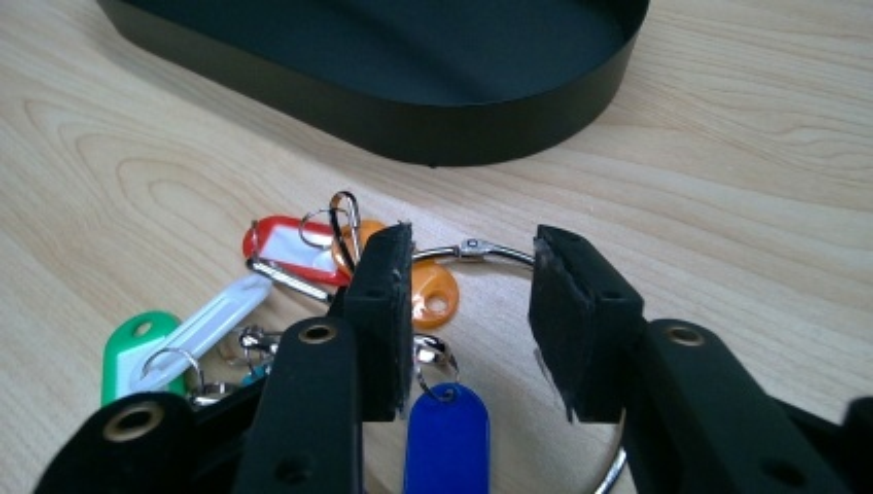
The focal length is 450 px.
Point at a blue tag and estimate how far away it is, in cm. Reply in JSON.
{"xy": [447, 441], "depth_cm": 11.4}
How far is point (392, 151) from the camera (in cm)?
16.9
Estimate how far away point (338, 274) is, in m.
0.145
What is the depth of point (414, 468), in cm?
11.1
